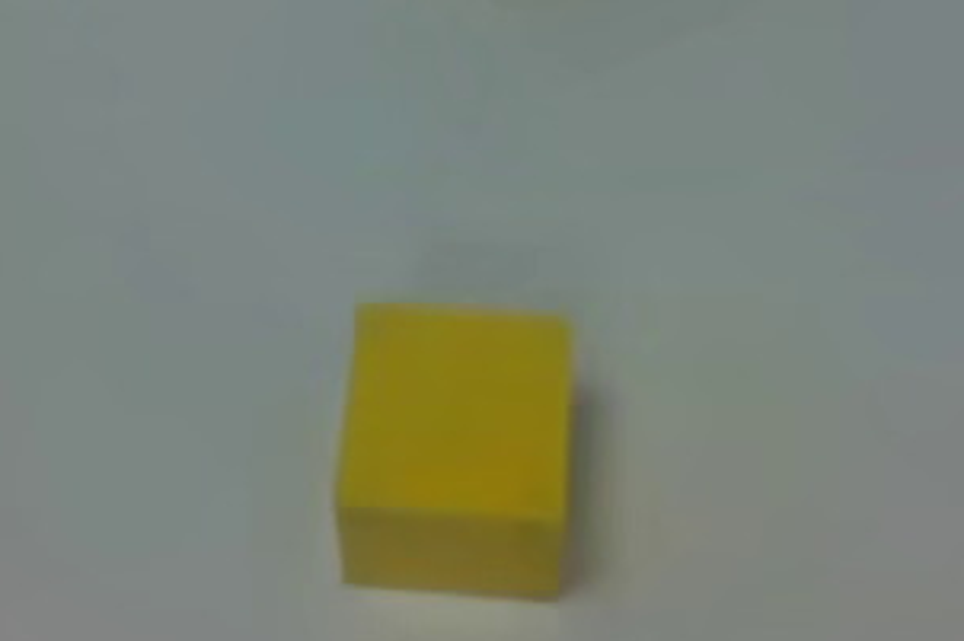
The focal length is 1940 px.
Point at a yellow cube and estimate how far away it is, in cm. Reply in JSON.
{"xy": [451, 492], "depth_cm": 28.5}
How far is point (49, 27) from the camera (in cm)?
37.3
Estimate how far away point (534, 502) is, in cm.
28.4
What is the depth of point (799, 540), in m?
0.31
